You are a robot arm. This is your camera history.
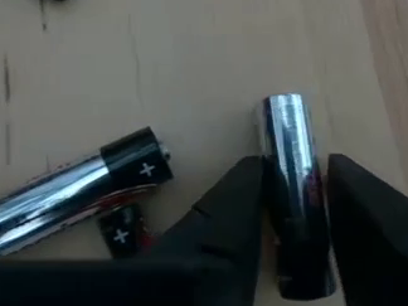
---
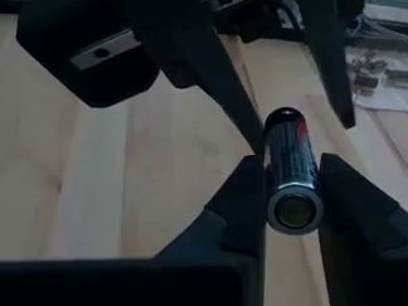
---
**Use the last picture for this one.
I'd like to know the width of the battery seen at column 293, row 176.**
~1.2 centimeters

